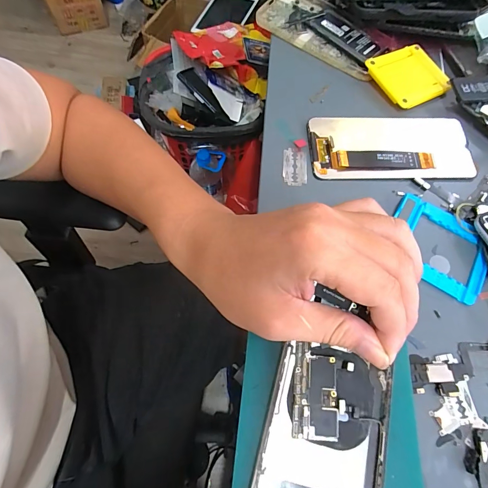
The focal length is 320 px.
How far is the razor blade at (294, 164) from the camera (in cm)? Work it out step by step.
Edge pixels: (293, 146), (293, 186)
Physical span ≈ 3.7 cm
Apparent span = 186 - 146 = 40 px
Distance = focal length · physical span / apparent span = 320 · 3.7 / 40 = 29.6 cm
